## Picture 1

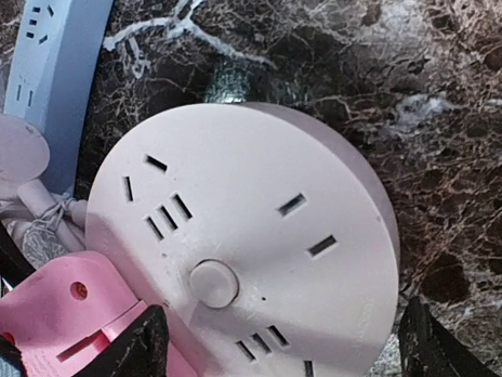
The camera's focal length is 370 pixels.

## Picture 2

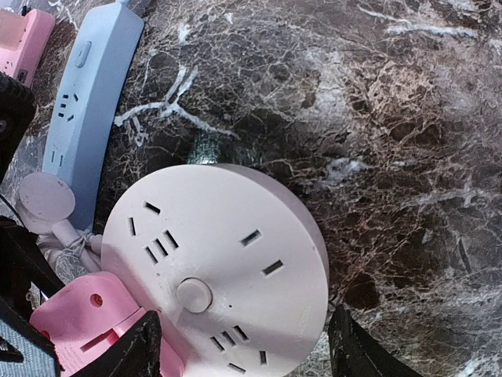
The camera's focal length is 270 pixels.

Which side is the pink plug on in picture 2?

Left

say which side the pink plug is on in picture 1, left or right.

Left

